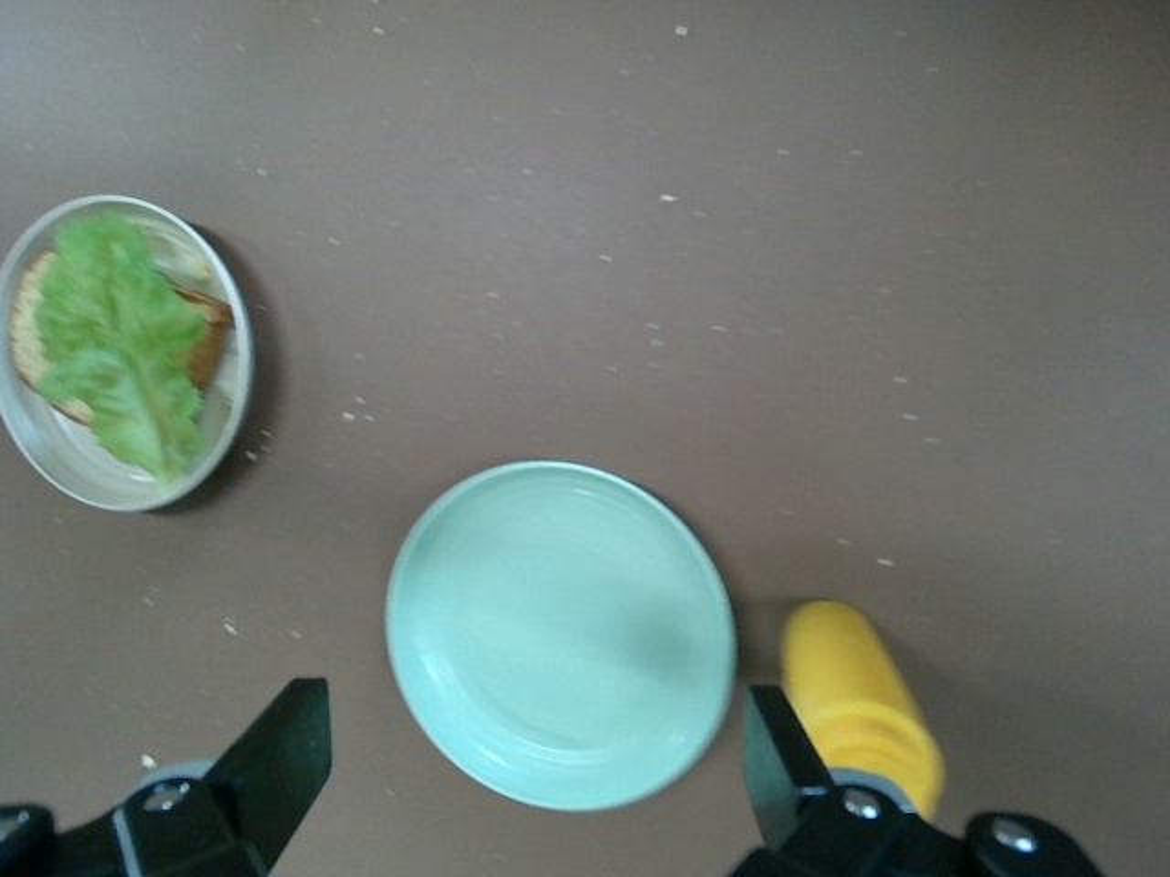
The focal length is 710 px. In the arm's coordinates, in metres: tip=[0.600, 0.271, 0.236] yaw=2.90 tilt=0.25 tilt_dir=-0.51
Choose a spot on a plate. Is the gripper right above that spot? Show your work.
Plate: pixel (562, 631)
Where the gripper would land: (665, 532)
Error right in the picture ≈ -0.063 m
Error up in the picture ≈ -0.063 m
Picture right, in the arm's axes = (cos(yaw), sin(yaw)) = (cos(2.90), sin(2.90)) = (-0.971, 0.239)
Picture up, in the arm's axes = (-sin(yaw), cos(yaw)) = (-0.239, -0.971)
Move = error right × picture right + error up × picture up = -0.063 × (-0.971, 0.239) + (-0.063) × (-0.239, -0.971) = (0.076, 0.046) m
Goal = tip + move = (0.600, 0.271) + (0.076, 0.046) = (0.676, 0.317) m
Distance to move = √(0.076² + 0.046²) = 0.089 m
Lined up (within 0.02 m)? 0.089 ≥ 0.02, so no
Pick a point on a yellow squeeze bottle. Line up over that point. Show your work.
Yellow squeeze bottle: pixel (850, 698)
Where the gripper would land: (665, 532)
Error right in the picture ≈ 0.081 m
Error up in the picture ≈ -0.042 m
Picture right, in the arm's axes = (cos(yaw), sin(yaw)) = (cos(2.90), sin(2.90)) = (-0.971, 0.239)
Picture up, in the arm's axes = (-sin(yaw), cos(yaw)) = (-0.239, -0.971)
Move = error right × picture right + error up × picture up = 0.081 × (-0.971, 0.239) + (-0.042) × (-0.239, -0.971) = (-0.069, 0.060) m
Goal = tip + move = (0.600, 0.271) + (-0.069, 0.060) = (0.531, 0.331) m
Distance to move = √((-0.069)² + 0.060²) = 0.091 m
Lined up to begin with (within 0.02 m)? 0.091 ≥ 0.02, so no
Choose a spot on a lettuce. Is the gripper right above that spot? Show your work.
Lettuce: pixel (119, 333)
Where the gripper would land: (665, 532)
Error right in the picture ≈ -0.335 m
Error up in the picture ≈ 0.117 m
Picture right, in the arm's axes = (cos(yaw), sin(yaw)) = (cos(2.90), sin(2.90)) = (-0.971, 0.239)
Picture up, in the arm's axes = (-sin(yaw), cos(yaw)) = (-0.239, -0.971)
Move = error right × picture right + error up × picture up = -0.335 × (-0.971, 0.239) + 0.117 × (-0.239, -0.971) = (0.297, -0.194) m
Goal = tip + move = (0.600, 0.271) + (0.297, -0.194) = (0.897, 0.077) m
Distance to move = √(0.297² + (-0.194)²) = 0.355 m
Lined up (within 0.02 m)? 0.355 ≥ 0.02, so no
